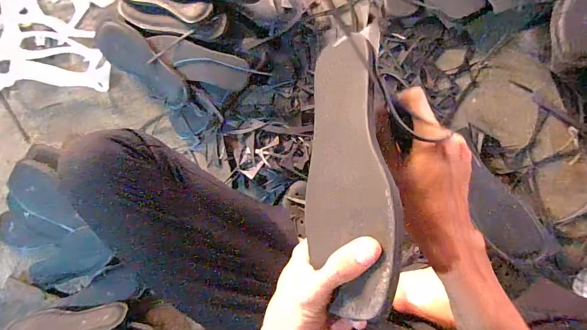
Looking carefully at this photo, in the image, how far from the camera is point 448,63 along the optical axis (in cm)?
66.1

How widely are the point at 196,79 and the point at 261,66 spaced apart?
13.5 cm

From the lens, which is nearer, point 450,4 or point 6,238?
point 450,4

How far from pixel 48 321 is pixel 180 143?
43.4 centimetres

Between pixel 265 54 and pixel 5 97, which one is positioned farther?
pixel 5 97

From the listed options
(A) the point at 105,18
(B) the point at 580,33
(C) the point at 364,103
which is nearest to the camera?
(C) the point at 364,103

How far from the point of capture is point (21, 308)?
71.3cm

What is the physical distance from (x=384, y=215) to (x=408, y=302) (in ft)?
1.107

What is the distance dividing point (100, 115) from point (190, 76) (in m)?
0.235

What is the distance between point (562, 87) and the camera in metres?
0.614

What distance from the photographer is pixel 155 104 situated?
0.719m

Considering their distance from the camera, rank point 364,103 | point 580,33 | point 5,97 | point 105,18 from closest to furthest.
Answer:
point 364,103, point 580,33, point 105,18, point 5,97

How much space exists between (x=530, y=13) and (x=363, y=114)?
1.766ft

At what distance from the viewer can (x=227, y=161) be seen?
2.256ft

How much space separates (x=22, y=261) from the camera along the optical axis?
73.2 centimetres

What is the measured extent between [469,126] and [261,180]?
0.416 meters

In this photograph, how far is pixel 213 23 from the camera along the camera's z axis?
656mm

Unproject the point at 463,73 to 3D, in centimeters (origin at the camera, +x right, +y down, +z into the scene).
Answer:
(33.3, -17.8, 65.4)

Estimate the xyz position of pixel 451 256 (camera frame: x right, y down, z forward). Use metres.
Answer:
(0.144, 0.084, 0.306)

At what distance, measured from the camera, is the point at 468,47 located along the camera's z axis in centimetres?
65.2

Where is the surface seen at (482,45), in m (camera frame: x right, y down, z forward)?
(0.365, -0.231, 0.646)

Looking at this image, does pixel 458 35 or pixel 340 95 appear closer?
pixel 340 95

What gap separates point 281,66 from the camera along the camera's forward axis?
2.260 feet
